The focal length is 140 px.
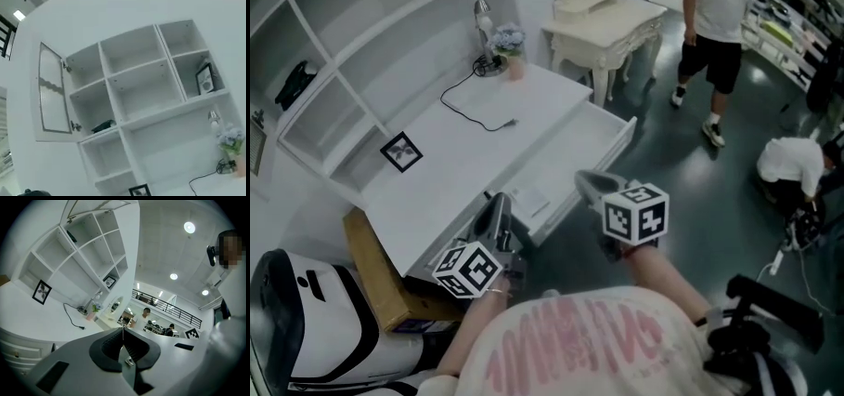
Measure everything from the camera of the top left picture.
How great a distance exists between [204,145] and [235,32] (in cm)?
113.4

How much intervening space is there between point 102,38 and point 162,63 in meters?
0.481

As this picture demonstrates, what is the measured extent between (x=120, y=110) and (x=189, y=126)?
49.1 cm

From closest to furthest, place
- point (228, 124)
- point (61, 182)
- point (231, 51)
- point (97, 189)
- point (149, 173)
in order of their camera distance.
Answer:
point (228, 124)
point (61, 182)
point (97, 189)
point (149, 173)
point (231, 51)

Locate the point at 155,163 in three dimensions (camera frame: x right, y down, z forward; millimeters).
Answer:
(200, 452, 864)

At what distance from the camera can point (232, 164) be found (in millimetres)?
575

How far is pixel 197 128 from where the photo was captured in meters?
0.856

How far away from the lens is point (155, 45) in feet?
3.749

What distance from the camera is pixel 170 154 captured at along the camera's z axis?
33.65 inches

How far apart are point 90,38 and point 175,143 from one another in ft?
4.045

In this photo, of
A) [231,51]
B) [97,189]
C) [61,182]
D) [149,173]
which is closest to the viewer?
[61,182]

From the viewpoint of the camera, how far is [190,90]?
3.029 ft

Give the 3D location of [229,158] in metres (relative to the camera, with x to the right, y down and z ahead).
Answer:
(0.637, 0.350, 0.606)

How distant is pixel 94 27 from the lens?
1453 mm

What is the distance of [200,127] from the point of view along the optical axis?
85.2 cm

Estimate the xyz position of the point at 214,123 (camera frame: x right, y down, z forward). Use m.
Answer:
(0.466, 0.111, 0.595)

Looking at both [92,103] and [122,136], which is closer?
[122,136]

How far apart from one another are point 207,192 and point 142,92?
818 millimetres

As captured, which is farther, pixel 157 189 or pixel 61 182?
pixel 157 189

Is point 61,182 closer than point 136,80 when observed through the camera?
Yes

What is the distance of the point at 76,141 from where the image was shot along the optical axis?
83.1 centimetres

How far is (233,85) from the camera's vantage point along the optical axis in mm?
871

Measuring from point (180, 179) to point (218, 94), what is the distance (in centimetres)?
63.3
